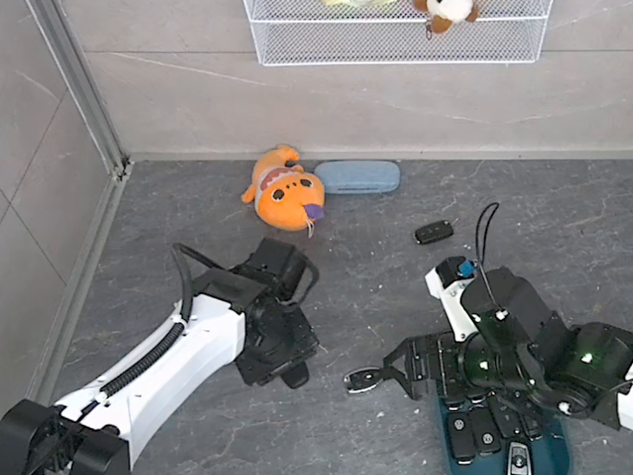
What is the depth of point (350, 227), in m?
1.127
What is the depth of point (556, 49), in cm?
108.2
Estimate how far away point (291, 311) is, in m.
0.804
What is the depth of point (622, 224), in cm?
113.5
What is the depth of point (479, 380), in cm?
66.3
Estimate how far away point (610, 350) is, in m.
0.560
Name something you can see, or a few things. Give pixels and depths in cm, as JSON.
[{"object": "black key", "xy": [439, 230], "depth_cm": 110.0}, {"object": "white wire basket", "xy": [298, 16], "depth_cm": 89.9}, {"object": "orange plush toy", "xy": [287, 197], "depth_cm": 106.7}]
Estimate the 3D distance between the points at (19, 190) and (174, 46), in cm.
33.7
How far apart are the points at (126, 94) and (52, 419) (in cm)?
83.7
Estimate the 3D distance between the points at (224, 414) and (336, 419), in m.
0.162
